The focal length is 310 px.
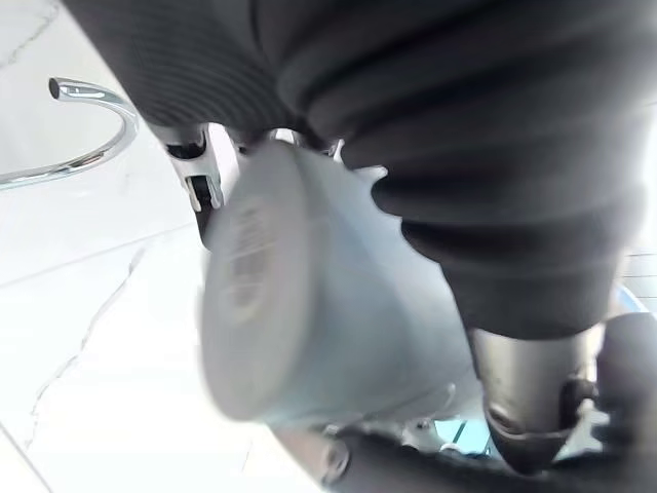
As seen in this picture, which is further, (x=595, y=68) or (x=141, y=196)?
(x=141, y=196)

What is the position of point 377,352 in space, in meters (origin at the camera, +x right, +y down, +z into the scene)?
(0.010, 0.026, 0.083)

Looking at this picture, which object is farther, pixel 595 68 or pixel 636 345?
pixel 636 345

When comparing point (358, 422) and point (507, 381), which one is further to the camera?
point (358, 422)

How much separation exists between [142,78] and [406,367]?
9.8cm

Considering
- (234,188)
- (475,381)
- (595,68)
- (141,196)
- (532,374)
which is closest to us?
(595,68)

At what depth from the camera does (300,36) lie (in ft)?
0.17

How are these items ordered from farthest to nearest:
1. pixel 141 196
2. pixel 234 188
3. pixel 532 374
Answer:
1. pixel 141 196
2. pixel 234 188
3. pixel 532 374

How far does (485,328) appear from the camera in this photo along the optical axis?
7.2 cm

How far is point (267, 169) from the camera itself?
98mm

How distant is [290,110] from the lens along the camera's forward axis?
74 millimetres

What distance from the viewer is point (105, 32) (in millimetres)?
63

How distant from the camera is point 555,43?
0.04m

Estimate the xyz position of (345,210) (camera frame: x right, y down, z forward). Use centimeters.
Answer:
(0.2, -1.2, 8.1)

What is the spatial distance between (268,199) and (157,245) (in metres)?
0.57

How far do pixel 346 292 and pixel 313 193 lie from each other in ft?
0.09

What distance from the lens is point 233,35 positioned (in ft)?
0.20

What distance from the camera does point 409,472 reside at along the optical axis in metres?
0.09

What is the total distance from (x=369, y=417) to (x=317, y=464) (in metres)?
0.02

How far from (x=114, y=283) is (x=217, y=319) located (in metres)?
0.55

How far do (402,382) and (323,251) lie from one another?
1.76 inches

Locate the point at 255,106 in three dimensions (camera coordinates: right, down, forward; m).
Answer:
(-0.020, -0.036, 0.075)

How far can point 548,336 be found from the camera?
0.07 meters
